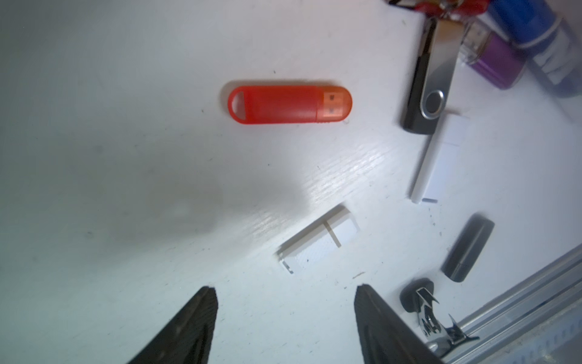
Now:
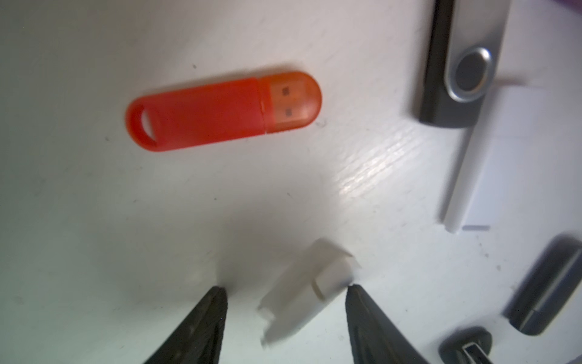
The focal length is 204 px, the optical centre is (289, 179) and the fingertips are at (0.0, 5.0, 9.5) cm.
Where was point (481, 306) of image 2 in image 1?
[428, 262]
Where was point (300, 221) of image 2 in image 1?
[322, 187]
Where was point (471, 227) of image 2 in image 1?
[427, 200]
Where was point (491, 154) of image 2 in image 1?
[441, 153]
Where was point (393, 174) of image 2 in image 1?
[384, 161]
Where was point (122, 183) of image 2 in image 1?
[205, 144]
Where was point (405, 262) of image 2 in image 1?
[385, 224]
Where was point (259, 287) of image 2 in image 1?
[284, 232]
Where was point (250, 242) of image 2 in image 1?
[286, 199]
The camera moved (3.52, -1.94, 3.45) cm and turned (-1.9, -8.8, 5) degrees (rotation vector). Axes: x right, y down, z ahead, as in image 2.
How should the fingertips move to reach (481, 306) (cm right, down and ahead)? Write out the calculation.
Same point in image 1: (428, 262)
Lens distortion: small
With the camera's turn undone = (428, 262) rotated by (1.9, 8.8, -5) degrees = (485, 249)
Parallax in y = 249 - 306 = -57 px
Pixels from centre = 249 - 179 = 70 px
Depth = (focal length · move down - pixels from centre · move ahead) / parallax = (204 · (-1.94) - 70 · 3.45) / (-57) = (-395.76 - 241.5) / (-57) = -637.26 / (-57) = 11.2 cm
Right of the camera ≈ 10.6 cm
Down from the camera ≈ 6.5 cm
Offset = (right, down, depth) - fingertips = (10.6, 6.5, 11.2) - (0.0, 5.0, 9.5) = (10.6, 1.5, 1.7) cm
Between the fingers? no
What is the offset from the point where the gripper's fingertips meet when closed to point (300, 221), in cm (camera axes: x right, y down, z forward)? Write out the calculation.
Same point in image 1: (322, 187)
Lens distortion: small
With the camera's turn undone = (322, 187) rotated by (1.9, 8.8, -5) degrees = (355, 176)
Parallax in x = 355 - 300 = 55 px
Pixels from centre = 355 - 289 = 66 px
Depth = (focal length · move right - pixels from centre · move ahead) / parallax = (204 · 3.52 - 66 · 3.45) / 55 = (718.08 - 227.7) / 55 = 490.38 / 55 = 8.9 cm
Right of the camera = (x - centre x) · depth / focal length = (300 - 289) · 8.9 / 204 = 0.5 cm
Down from the camera = (y - centre y) · depth / focal length = (221 - 179) · 8.9 / 204 = 1.8 cm
Offset = (right, down, depth) - fingertips = (0.5, 1.8, 8.9) - (0.0, 5.0, 9.5) = (0.5, -3.2, -0.6) cm
Between the fingers? no
